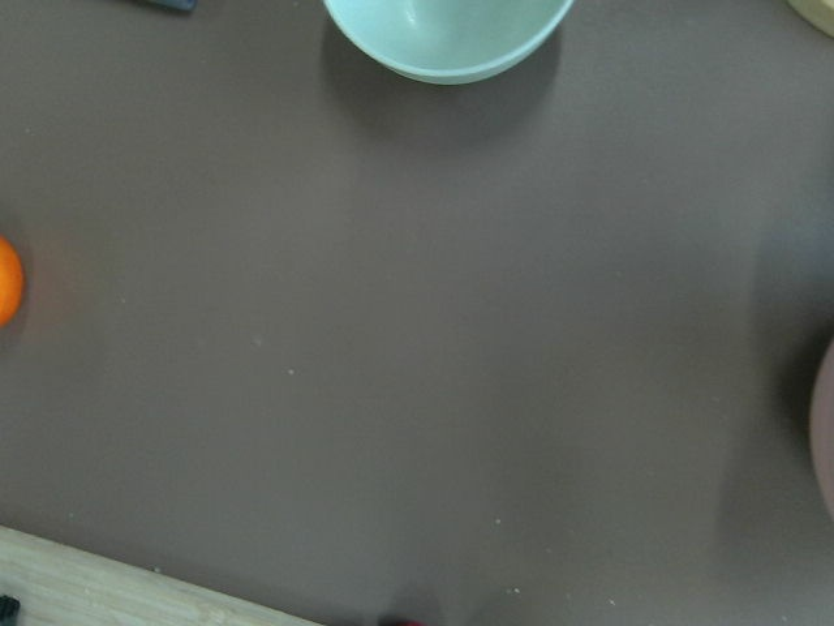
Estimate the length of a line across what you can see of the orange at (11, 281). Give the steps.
Physical size ≈ 4.4 cm
Endpoints: (11, 247), (11, 318)
Size in pixels = 318 - 247 = 71 px
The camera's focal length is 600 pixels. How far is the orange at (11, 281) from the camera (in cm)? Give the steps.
Distance from the camera = focal length · physical size / size in pixels = 600 · 4.4 / 71 = 37.2 cm
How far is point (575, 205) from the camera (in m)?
0.33
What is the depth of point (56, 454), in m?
0.38
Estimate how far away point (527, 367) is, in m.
0.33
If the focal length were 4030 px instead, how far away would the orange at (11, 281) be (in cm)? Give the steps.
Distance from the camera = focal length · physical size / size in pixels = 4030 · 4.4 / 71 = 249.7 cm
